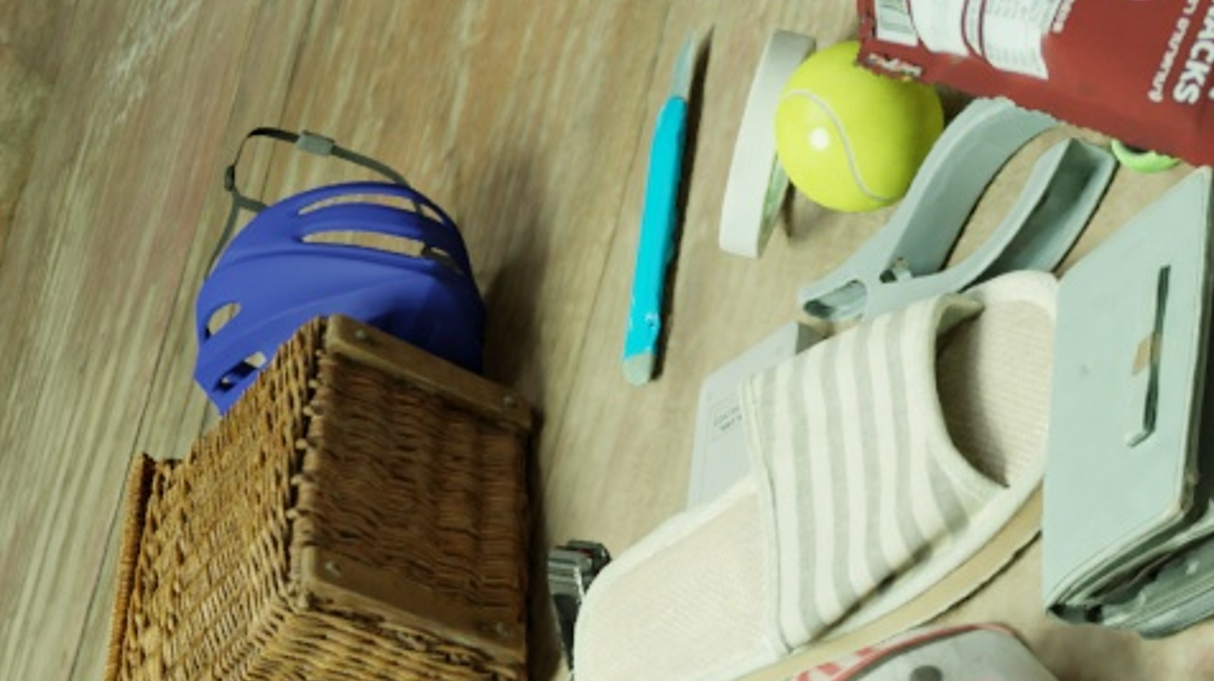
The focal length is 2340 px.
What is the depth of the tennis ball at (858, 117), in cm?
90.9
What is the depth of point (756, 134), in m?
0.97
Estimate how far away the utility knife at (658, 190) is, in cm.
111.2
